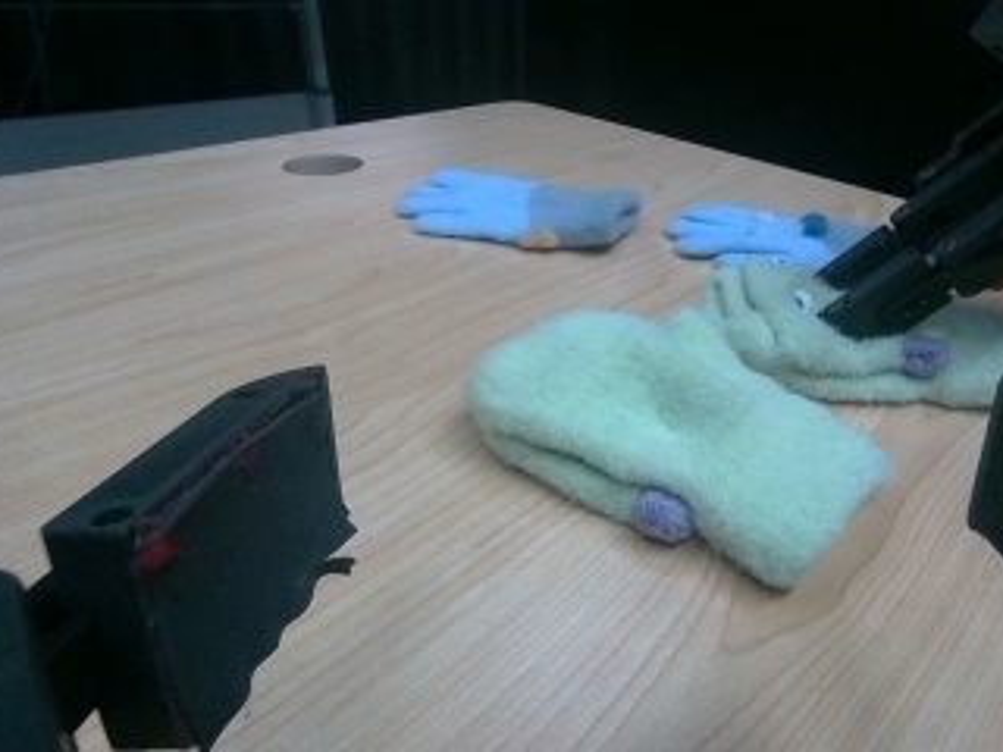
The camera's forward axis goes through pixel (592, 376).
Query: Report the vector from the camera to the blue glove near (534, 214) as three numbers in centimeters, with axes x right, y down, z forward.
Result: -3.0, -8.4, 35.0
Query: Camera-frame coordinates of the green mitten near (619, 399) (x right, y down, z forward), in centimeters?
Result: 0.8, 0.6, 19.5
